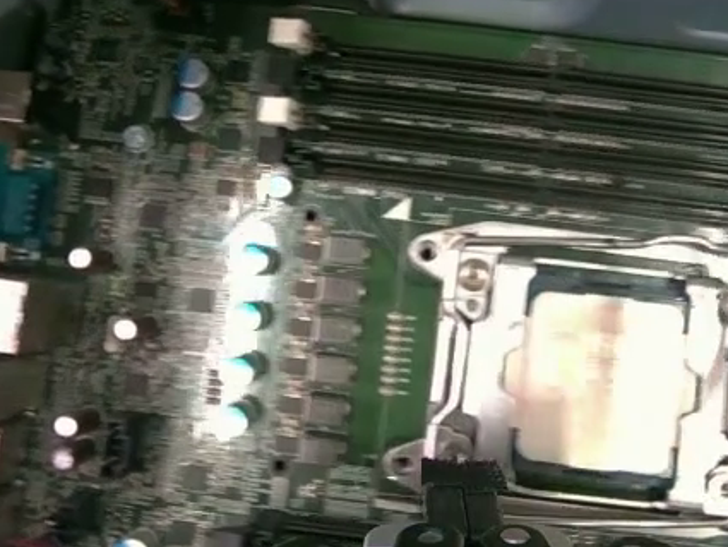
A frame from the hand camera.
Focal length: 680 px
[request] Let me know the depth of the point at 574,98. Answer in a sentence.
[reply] The camera depth at the point at 574,98 is 18 cm.
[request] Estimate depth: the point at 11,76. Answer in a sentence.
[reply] The estimated depth of the point at 11,76 from the camera is 17 cm.
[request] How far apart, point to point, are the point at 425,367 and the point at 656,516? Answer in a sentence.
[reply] The point at 425,367 and the point at 656,516 are 7 cm apart.
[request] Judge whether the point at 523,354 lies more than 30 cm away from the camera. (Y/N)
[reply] N
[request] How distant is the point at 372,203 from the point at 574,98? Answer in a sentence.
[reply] The distance of the point at 574,98 from the point at 372,203 is about 6 cm.
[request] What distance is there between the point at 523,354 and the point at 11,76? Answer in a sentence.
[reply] The actual distance between the point at 523,354 and the point at 11,76 is close to 14 cm.
